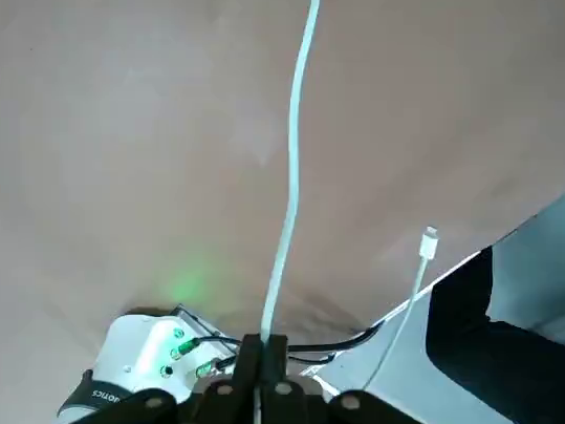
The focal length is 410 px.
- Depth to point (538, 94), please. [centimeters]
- approx. 34.4 cm
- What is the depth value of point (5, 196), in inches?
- approx. 21.0 in
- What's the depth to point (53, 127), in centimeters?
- approx. 46.3 cm
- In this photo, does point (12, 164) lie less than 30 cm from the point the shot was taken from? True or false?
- false
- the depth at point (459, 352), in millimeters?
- approx. 851 mm
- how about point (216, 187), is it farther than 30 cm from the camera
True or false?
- true
